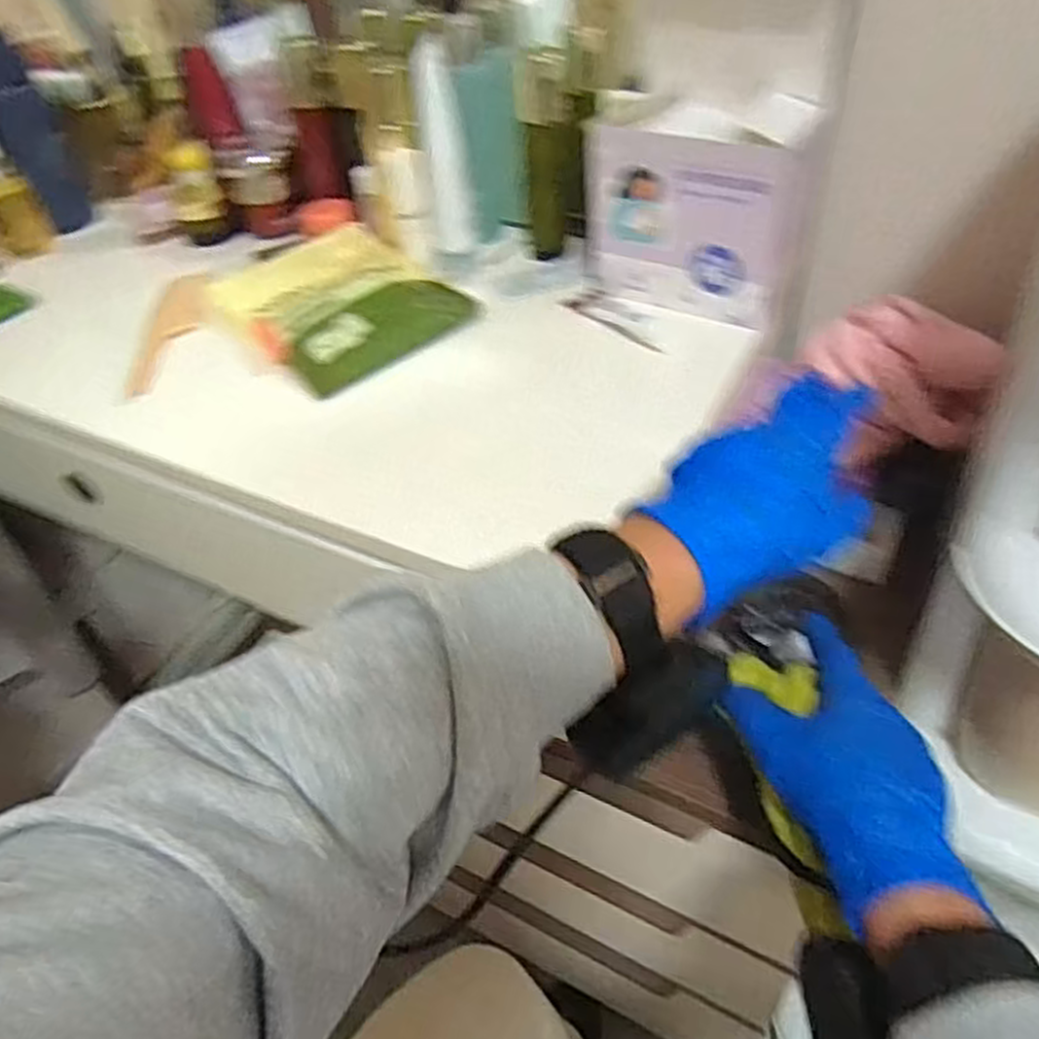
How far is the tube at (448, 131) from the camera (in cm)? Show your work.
Endpoints: (426, 34), (459, 255)
True size ≈ 17.9 cm
Size in the image = √((459 − 426)² + (255 − 34)²) = 223 px
Focal length ≈ 780 px
Distance = focal length × true size / size in the image = 780 × 17.9 / 223 = 62.6 cm
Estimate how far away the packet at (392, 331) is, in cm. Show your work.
Endpoints: (291, 373), (453, 287)
True size ≈ 14.2 cm
Size in the image = √((453 − 291)² + (373 − 287)²) = 183 px
Distance = focal length × true size / size in the image = 780 × 14.2 / 183 = 60.5 cm
